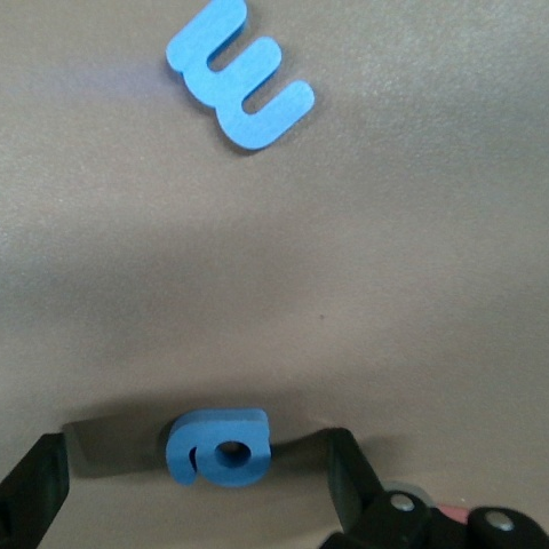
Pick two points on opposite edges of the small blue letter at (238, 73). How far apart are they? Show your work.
Real size ≈ 2.4 cm
Opposite edges: (202, 102), (277, 44)
Size in the image = √((277 − 202)² + (102 − 44)²) = 95 px
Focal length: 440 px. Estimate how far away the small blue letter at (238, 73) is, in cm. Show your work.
Distance from the camera = focal length × real size / size in the image = 440 × 2.4 / 95 = 11.1 cm
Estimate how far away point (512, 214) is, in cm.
12.4
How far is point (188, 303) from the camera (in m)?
0.134
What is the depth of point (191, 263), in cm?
13.2
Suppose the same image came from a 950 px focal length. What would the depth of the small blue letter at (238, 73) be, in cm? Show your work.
Distance from the camera = focal length × real size / size in the image = 950 × 2.4 / 95 = 24.0 cm
